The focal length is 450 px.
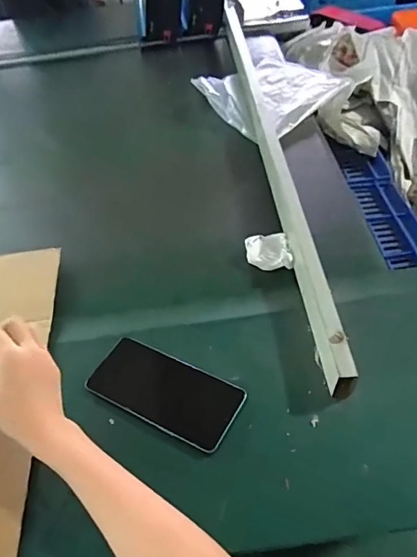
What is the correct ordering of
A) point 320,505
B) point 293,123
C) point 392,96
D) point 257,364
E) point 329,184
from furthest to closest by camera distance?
point 392,96
point 293,123
point 329,184
point 257,364
point 320,505

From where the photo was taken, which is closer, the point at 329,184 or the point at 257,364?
the point at 257,364

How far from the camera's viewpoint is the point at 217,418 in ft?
1.431

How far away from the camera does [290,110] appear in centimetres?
82.0

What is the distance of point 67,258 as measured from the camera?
79.1 cm

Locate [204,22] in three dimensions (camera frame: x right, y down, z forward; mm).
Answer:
(-8, -548, 1046)

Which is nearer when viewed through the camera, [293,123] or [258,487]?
[258,487]

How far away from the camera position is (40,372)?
0.425m

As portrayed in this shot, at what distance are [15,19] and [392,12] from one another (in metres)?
1.090

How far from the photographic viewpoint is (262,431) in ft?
1.404

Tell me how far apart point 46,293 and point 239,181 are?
33.0 centimetres

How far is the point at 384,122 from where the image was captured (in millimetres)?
926

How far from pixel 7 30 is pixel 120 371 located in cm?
120.6

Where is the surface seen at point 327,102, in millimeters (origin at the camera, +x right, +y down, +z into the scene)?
(219, -317, 864)

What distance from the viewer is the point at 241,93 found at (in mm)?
873

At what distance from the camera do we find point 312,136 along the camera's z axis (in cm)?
81.8

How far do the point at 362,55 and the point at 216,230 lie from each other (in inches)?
21.52

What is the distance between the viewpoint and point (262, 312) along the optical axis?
21.01 inches

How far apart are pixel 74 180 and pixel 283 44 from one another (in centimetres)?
60.6

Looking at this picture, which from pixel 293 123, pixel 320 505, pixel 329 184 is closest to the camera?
pixel 320 505

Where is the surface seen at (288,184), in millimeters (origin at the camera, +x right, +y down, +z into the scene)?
(110, -124, 627)

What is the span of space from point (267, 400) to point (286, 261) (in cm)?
19.6
